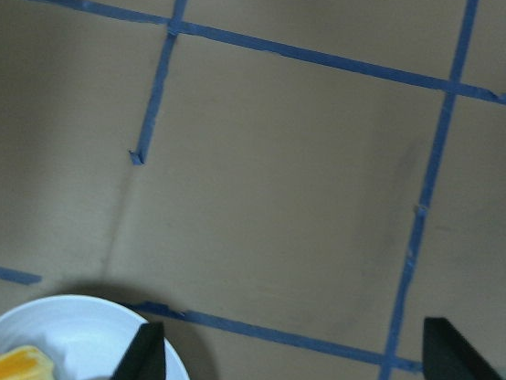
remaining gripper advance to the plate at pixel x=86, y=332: 189 mm
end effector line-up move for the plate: left: 159 mm; down: 95 mm
